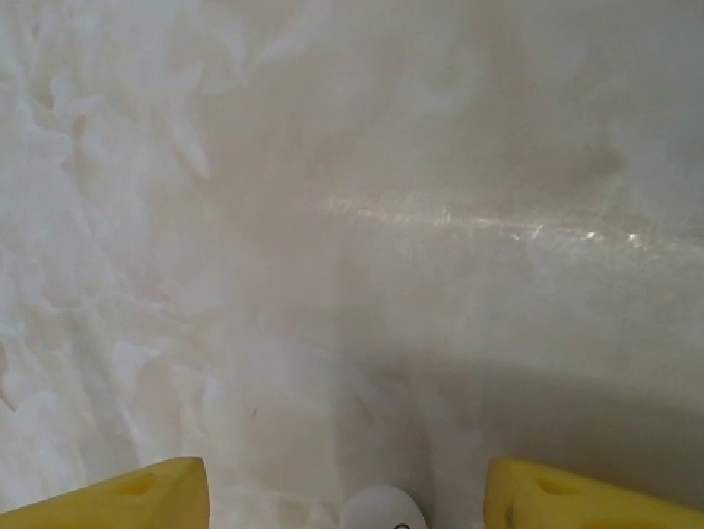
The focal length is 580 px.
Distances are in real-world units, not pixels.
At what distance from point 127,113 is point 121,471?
10.1cm

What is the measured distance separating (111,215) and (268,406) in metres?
0.070

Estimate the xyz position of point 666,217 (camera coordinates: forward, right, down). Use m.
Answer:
(0.079, 0.043, -0.007)

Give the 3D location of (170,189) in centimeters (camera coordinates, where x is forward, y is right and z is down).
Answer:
(13.9, -4.4, -1.8)

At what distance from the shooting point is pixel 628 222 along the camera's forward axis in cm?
8.2

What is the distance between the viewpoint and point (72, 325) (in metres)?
0.173

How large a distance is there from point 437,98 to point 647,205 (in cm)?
3.7

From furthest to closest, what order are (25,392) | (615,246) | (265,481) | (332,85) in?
1. (25,392)
2. (265,481)
3. (332,85)
4. (615,246)

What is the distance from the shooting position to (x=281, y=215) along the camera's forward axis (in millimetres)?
119

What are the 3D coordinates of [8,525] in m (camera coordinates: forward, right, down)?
(0.068, -0.042, 0.032)

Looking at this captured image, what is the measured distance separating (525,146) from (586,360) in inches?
1.33

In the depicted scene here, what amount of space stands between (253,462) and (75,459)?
8.4cm

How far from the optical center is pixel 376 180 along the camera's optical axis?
10.5 cm

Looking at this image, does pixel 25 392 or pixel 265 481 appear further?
pixel 25 392

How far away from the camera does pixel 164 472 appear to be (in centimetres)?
8.2

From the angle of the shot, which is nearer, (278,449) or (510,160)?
(510,160)

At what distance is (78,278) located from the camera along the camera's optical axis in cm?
16.8

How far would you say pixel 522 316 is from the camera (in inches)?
3.62

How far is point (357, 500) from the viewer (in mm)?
108

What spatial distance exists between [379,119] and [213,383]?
2.94 inches

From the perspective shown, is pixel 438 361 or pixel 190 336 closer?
pixel 438 361

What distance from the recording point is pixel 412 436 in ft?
0.349

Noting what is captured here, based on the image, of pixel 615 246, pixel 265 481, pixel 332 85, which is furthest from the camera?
pixel 265 481
